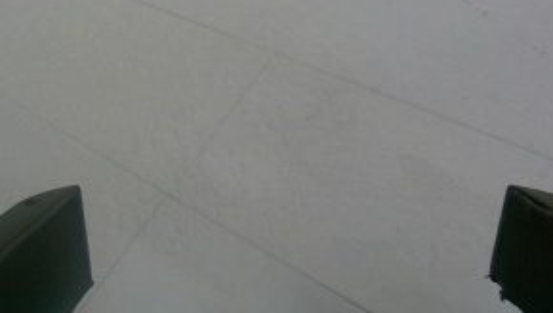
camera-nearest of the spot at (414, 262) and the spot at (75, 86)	spot at (414, 262)
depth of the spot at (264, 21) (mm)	232
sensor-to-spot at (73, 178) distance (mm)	191
